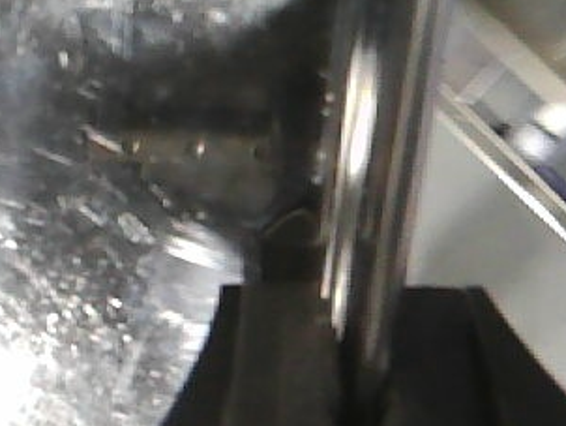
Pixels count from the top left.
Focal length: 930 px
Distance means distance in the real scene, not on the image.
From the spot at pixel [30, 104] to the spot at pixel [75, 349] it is 0.034 m.
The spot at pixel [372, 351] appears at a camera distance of 0.098 m.
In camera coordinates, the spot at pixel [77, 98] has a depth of 0.117 m.
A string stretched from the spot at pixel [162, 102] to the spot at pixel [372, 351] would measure 0.040 m.
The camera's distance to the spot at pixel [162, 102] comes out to 0.115 m.
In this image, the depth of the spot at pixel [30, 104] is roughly 0.118 m.
